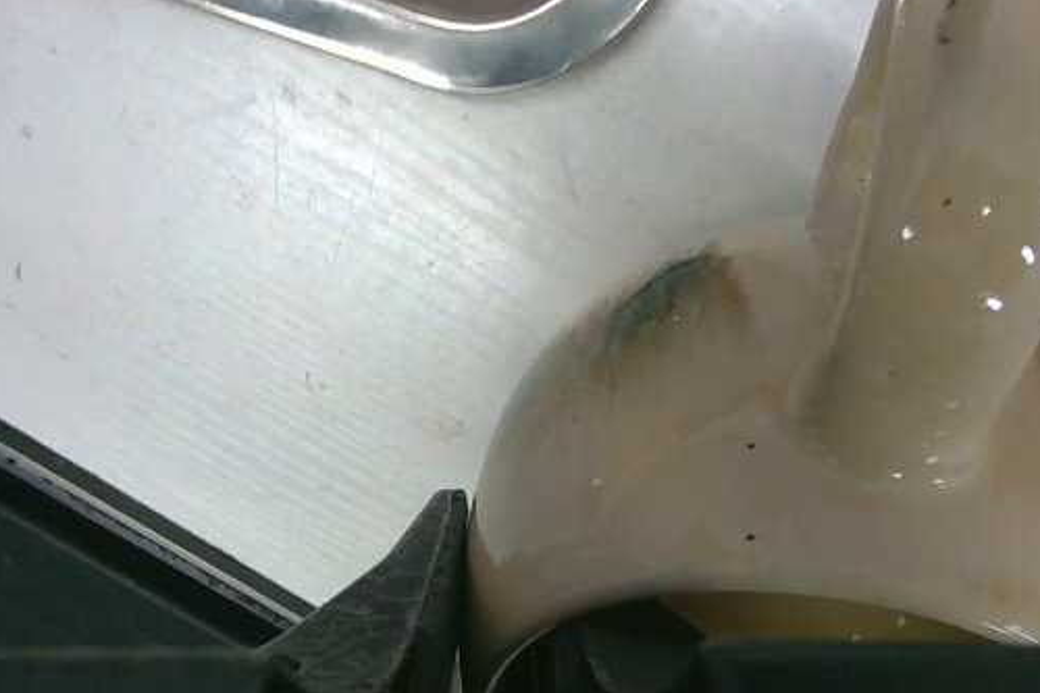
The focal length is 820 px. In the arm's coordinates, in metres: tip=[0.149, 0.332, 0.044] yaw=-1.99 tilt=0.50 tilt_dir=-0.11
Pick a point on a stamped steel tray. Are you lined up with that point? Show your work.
Stamped steel tray: pixel (454, 1)
Going straight down, the gripper lands at: (533, 422)
Gap right in the picture ≈ -0.015 m
Gap up in the picture ≈ 0.086 m
Picture right, in the arm's axes = (cos(yaw), sin(yaw)) = (cos(-1.99), sin(-1.99)) = (-0.407, -0.913)
Picture up, in the arm's axes = (-sin(yaw), cos(yaw)) = (0.913, -0.407)
Move = gap right × picture right + gap up × picture up = -0.015 × (-0.407, -0.913) + 0.086 × (0.913, -0.407) = (0.085, -0.021) m
New position = tip + move = (0.149, 0.332) + (0.085, -0.021) = (0.234, 0.311) m
Length of the move = √(0.085² + (-0.021)²) = 0.088 m
Lined up (within 0.02 m)? 0.088 ≥ 0.02, so no
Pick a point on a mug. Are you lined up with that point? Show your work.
Mug: pixel (843, 427)
Going straight down, the gripper lands at: (533, 422)
Gap right in the picture ≈ 0.042 m
Gap up in the picture ≈ 0.043 m
Picture right, in the arm's axes = (cos(yaw), sin(yaw)) = (cos(-1.99), sin(-1.99)) = (-0.407, -0.913)
Picture up, in the arm's axes = (-sin(yaw), cos(yaw)) = (0.913, -0.407)
Move = gap right × picture right + gap up × picture up = 0.042 × (-0.407, -0.913) + 0.043 × (0.913, -0.407) = (0.022, -0.056) m
New position = tip + move = (0.149, 0.332) + (0.022, -0.056) = (0.171, 0.276) m
Length of the move = √(0.022² + (-0.056)²) = 0.060 m
Lined up (within 0.02 m)? 0.060 ≥ 0.02, so no
